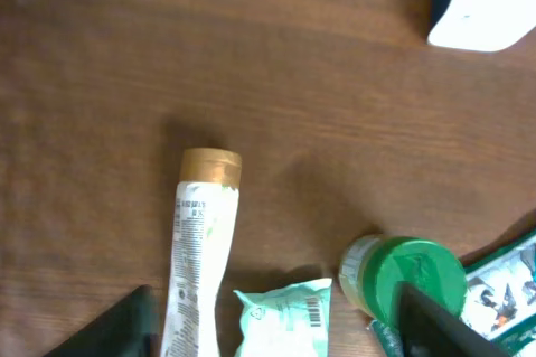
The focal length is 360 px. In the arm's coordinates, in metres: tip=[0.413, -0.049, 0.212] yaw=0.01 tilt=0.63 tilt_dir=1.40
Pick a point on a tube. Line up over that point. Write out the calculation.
Tube: at (206, 191)
Spot straight below the gripper: (241, 255)
Gap right in the picture: about -0.029 m
Gap up in the picture: about 0.048 m
Picture right, in the arm's axes = (cos(yaw), sin(yaw)) = (cos(0.01), sin(0.01)) = (1.000, 0.010)
Picture up, in the arm's axes = (-sin(yaw), cos(yaw)) = (-0.010, 1.000)
Move = gap right * picture right + gap up * picture up = -0.029 * (1.000, 0.010) + 0.048 * (-0.010, 1.000) = (-0.029, 0.048) m
Target = tip + move = (0.413, -0.049) + (-0.029, 0.048) = (0.384, -0.001) m
Distance to move = sqrt((-0.029)^2 + 0.048^2) = 0.056 m
Lined up before moving (within 0.02 m)? 0.056 >= 0.02, so no
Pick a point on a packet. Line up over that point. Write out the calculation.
Packet: at (287, 313)
Spot straight below the gripper: (241, 255)
Gap right in the picture: about 0.035 m
Gap up in the picture: about -0.042 m
Picture right, in the arm's axes = (cos(yaw), sin(yaw)) = (cos(0.01), sin(0.01)) = (1.000, 0.010)
Picture up, in the arm's axes = (-sin(yaw), cos(yaw)) = (-0.010, 1.000)
Move = gap right * picture right + gap up * picture up = 0.035 * (1.000, 0.010) + (-0.042) * (-0.010, 1.000) = (0.035, -0.042) m
Target = tip + move = (0.413, -0.049) + (0.035, -0.042) = (0.448, -0.091) m
Distance to move = sqrt(0.035^2 + (-0.042)^2) = 0.055 m
Lined up before moving (within 0.02 m)? 0.055 >= 0.02, so no
